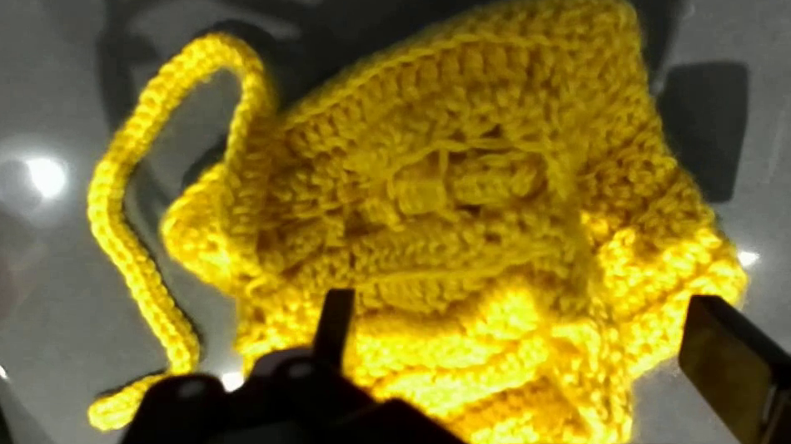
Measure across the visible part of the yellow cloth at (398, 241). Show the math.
Physical size ≈ 21.1 cm
Opposite edges: (124, 278), (702, 201)
Size in pixels = √((702 - 124)² + (278 - 201)²) = 583 px
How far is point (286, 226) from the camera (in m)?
0.200
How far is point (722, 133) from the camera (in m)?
0.208
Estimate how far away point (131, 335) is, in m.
0.263
